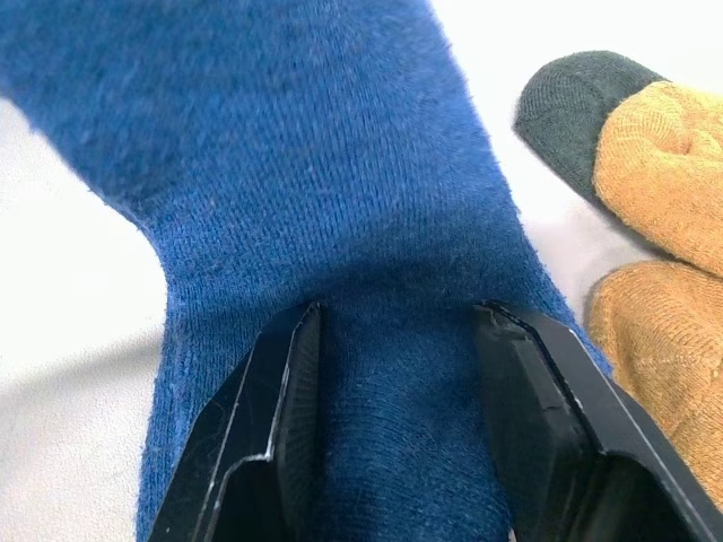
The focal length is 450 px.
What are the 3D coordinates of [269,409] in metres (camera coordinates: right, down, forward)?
(-0.012, 0.020, 0.064)

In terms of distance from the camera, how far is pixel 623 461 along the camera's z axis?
0.182 feet

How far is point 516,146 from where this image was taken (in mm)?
146

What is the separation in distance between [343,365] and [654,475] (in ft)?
0.18

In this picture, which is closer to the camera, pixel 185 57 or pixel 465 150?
pixel 185 57

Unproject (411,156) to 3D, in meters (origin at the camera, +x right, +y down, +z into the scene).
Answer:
(0.012, -0.024, 0.095)

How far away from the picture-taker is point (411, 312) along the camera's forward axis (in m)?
0.10

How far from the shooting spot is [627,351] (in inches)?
4.27

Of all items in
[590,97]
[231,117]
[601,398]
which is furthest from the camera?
[590,97]

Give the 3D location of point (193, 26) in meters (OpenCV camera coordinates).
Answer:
(-0.028, -0.043, 0.077)

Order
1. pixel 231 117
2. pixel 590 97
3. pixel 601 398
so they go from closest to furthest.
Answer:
1. pixel 601 398
2. pixel 231 117
3. pixel 590 97

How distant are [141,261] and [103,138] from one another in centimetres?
3.7

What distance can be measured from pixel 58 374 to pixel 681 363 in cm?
14.2

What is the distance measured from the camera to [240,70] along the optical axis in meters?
0.08

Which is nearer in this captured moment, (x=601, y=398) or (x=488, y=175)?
(x=601, y=398)

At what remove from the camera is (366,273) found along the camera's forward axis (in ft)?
0.32

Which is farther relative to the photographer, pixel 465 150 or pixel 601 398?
pixel 465 150

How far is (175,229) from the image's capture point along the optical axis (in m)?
0.09

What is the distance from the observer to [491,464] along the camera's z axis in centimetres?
8.4

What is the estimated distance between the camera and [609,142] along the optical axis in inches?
5.23

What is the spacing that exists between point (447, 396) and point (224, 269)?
52 mm

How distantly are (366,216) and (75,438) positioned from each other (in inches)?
3.02

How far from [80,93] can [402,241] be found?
66 millimetres
